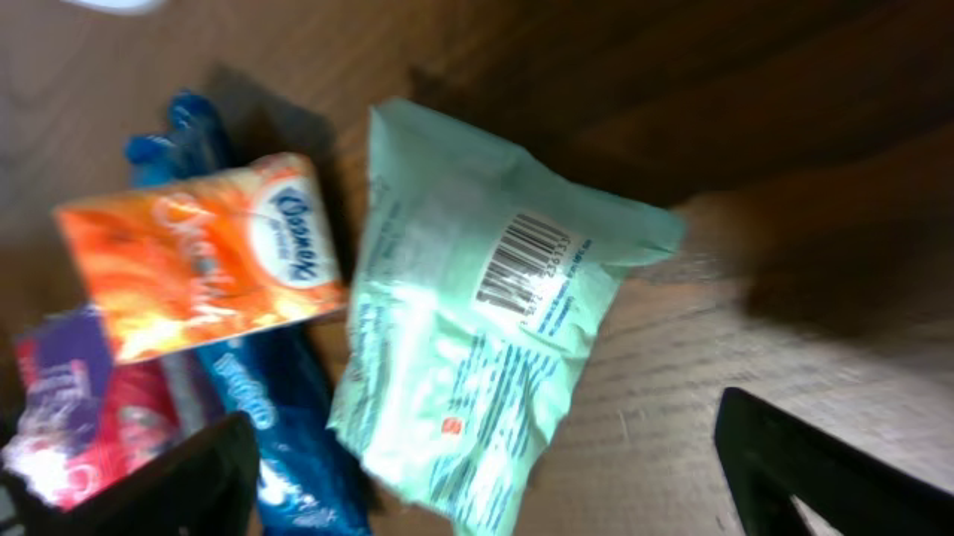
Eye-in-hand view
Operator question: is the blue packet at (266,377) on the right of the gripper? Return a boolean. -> False
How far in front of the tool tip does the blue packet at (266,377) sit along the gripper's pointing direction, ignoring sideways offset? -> Roughly 7.6 centimetres ahead of the tips.
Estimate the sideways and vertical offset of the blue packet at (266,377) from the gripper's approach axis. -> It's 7.9 centimetres left and 4.3 centimetres down in the gripper's frame.
